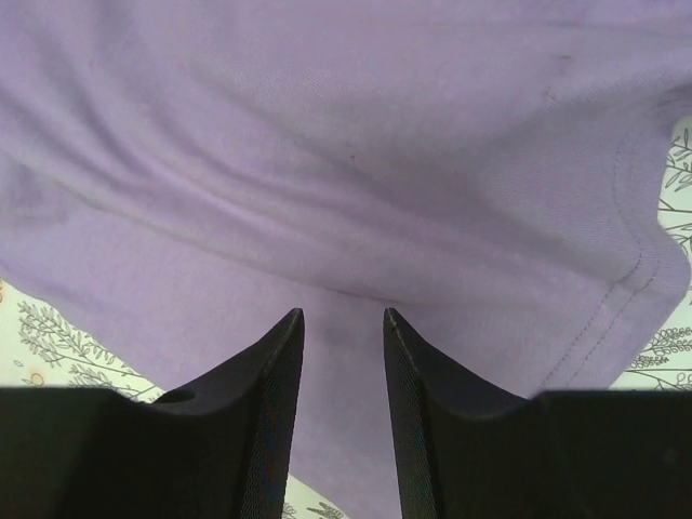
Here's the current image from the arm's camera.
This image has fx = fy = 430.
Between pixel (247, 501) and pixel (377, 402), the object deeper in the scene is pixel (377, 402).
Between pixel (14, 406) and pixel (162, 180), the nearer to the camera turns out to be pixel (14, 406).
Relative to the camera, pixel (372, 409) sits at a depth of 0.187 meters.
